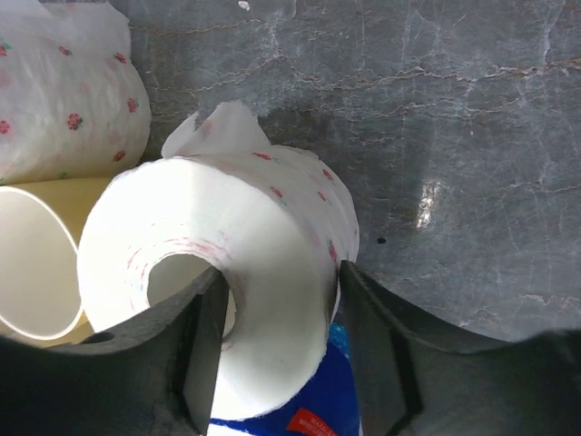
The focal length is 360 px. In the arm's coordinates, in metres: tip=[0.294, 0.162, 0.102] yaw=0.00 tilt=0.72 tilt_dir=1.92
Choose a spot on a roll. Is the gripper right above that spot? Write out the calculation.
Roll: at (265, 213)
Going straight down, the gripper lands at: (284, 268)
Error right in the image ≈ 0.000 m
Error up in the image ≈ 0.027 m
Image right, in the arm's axes = (cos(yaw), sin(yaw)) = (cos(0.00), sin(0.00)) = (1.000, 0.000)
Image up, in the arm's axes = (-sin(yaw), cos(yaw)) = (0.000, 1.000)
Move = error right * image right + error up * image up = 0.000 * (1.000, 0.000) + 0.027 * (0.000, 1.000) = (0.000, 0.027) m
New position = tip + move = (0.294, 0.162) + (0.000, 0.027) = (0.294, 0.189) m
Distance to move = sqrt(0.000^2 + 0.027^2) = 0.027 m
Lined up (within 0.02 m)? 0.027 >= 0.02, so no
